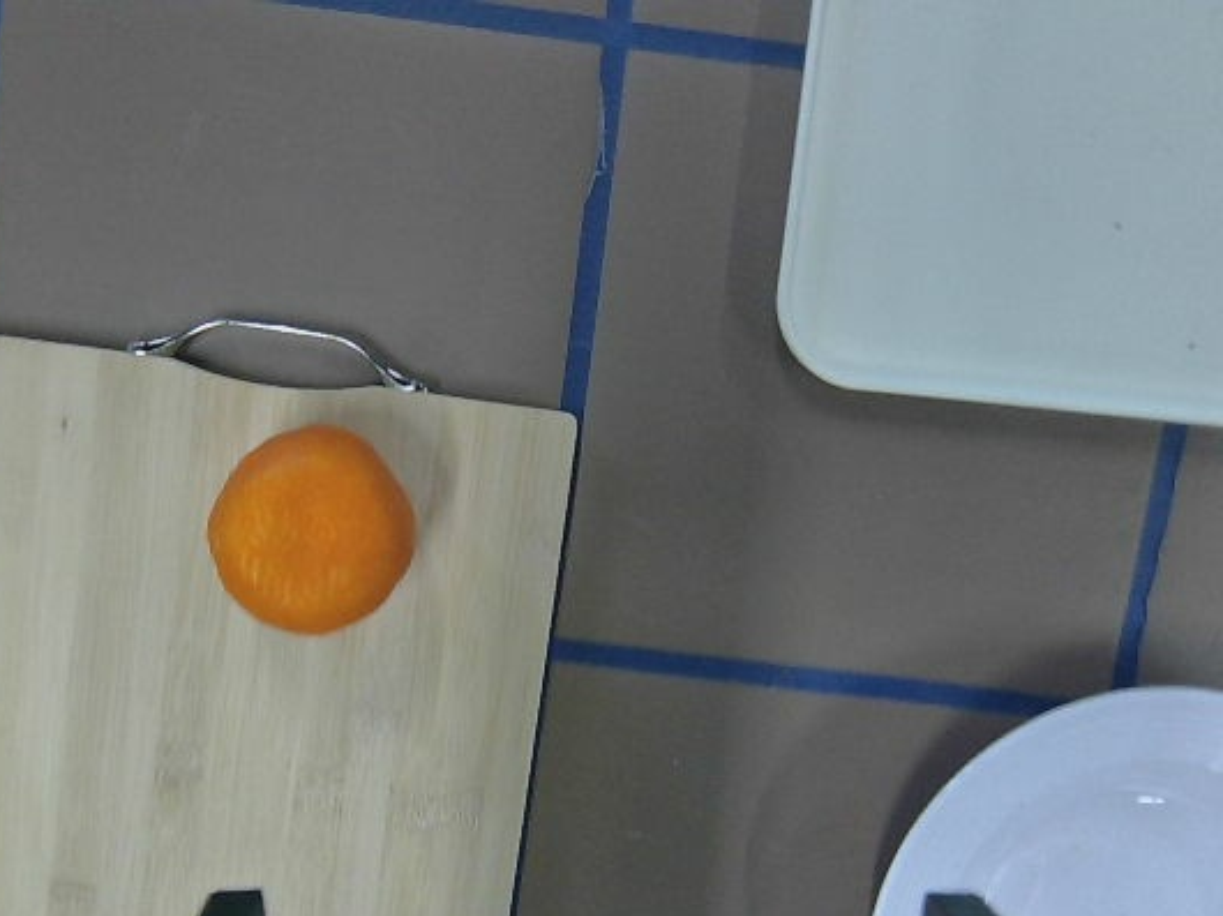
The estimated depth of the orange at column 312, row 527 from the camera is 35.6 cm.
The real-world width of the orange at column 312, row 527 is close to 7.0 cm.
